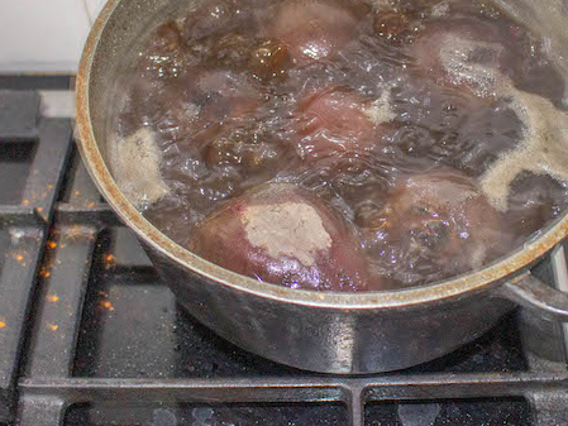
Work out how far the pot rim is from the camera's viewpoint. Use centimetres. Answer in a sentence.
The estimated depth of the pot rim from the camera is 52.8 centimeters.
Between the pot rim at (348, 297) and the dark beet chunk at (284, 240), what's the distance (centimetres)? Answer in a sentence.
The pot rim at (348, 297) and the dark beet chunk at (284, 240) sit about 6.8 centimeters from each other.
